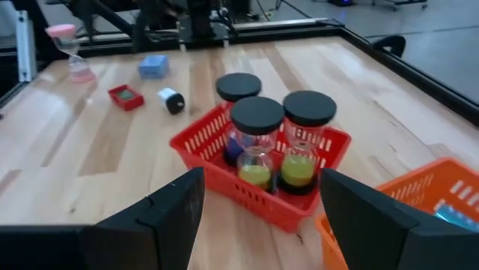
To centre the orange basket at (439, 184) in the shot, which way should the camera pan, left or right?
right

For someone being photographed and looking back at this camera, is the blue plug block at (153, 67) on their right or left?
right

